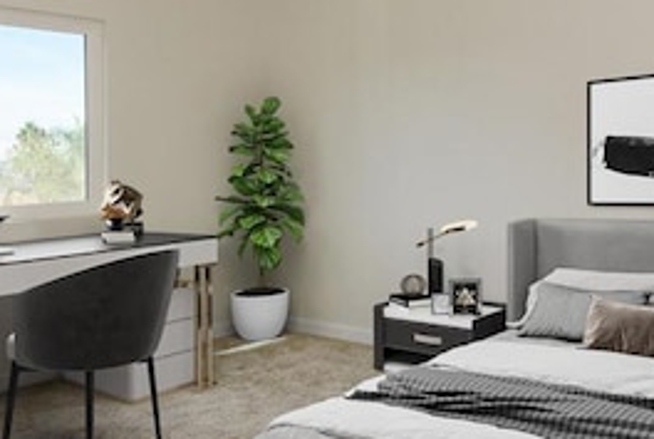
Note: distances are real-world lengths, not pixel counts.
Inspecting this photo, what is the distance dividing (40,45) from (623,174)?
3.45 meters

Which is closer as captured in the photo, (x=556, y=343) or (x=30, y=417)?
(x=556, y=343)

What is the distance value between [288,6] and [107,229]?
219 centimetres

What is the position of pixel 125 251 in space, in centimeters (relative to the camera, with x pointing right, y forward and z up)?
(-104, 422, -16)

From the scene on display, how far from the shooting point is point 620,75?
13.2 feet

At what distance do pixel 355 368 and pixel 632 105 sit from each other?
223 cm

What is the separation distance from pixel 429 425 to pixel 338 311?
3.12 m

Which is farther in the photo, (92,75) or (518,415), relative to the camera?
(92,75)

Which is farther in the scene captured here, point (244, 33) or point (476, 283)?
point (244, 33)

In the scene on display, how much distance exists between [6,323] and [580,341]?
3145 millimetres

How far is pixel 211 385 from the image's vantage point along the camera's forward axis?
14.7ft

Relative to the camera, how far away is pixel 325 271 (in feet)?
18.3

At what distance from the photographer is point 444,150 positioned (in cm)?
480

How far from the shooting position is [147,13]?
16.8 feet

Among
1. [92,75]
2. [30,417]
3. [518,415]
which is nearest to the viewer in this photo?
[518,415]

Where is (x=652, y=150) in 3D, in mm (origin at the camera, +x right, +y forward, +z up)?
(1734, 3883, 368)

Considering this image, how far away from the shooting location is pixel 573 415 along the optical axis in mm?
2309

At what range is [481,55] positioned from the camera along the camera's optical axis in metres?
4.59

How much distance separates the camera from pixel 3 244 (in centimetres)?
443

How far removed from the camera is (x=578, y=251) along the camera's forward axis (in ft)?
13.3

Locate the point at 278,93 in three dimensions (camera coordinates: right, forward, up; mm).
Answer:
(-340, 5804, 962)

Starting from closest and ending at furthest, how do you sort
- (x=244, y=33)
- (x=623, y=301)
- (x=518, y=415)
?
(x=518, y=415) < (x=623, y=301) < (x=244, y=33)

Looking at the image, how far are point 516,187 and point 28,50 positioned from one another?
2.98m
